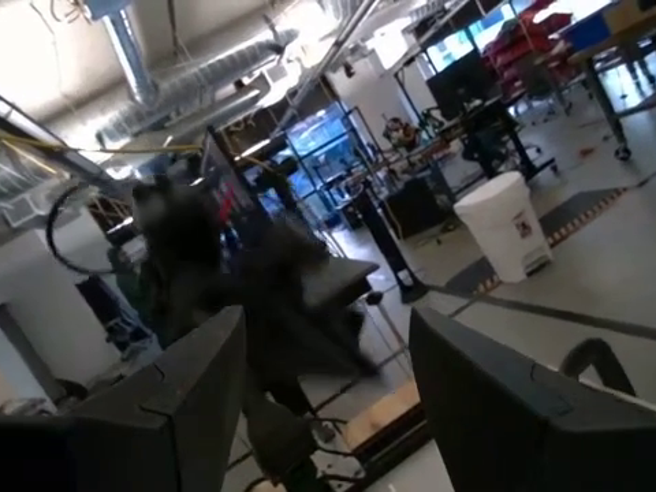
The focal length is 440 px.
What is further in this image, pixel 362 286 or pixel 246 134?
pixel 246 134

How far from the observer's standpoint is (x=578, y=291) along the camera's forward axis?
8.288 feet

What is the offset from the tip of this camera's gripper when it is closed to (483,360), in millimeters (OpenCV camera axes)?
(25, 0, -32)

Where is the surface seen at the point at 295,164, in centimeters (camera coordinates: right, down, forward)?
(-37.3, -91.9, 501.8)

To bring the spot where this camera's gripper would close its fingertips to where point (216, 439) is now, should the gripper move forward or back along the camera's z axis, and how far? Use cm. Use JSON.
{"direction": "back", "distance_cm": 3.1}

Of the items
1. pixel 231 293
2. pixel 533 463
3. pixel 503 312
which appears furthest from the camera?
pixel 503 312

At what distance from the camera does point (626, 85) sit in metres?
3.967

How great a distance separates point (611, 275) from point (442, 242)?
213.8 cm

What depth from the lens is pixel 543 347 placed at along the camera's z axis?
2237 mm

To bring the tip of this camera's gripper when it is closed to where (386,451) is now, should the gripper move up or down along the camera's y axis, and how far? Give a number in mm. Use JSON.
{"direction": "down", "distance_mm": 294}

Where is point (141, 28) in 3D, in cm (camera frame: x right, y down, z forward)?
(-152.3, -178.0, 348.5)

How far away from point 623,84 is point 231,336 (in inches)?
191.32

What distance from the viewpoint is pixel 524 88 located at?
4.763 meters

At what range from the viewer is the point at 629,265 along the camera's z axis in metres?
2.514

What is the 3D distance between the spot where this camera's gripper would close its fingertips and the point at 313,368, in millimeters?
182

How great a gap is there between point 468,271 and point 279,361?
3494 millimetres

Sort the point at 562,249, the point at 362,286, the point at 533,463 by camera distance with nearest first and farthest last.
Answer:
the point at 533,463
the point at 362,286
the point at 562,249

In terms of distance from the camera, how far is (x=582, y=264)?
9.125 ft

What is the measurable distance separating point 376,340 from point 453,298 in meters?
0.627

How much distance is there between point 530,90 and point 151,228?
17.056ft

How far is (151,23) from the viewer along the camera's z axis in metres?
3.530

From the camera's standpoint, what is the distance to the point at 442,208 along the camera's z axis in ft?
16.082

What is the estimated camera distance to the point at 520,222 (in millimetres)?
2915

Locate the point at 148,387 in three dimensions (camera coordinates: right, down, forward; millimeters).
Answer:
(-27, 21, 64)

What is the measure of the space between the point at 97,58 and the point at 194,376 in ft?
13.042

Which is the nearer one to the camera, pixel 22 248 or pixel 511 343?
pixel 511 343

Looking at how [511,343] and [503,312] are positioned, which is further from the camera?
[503,312]
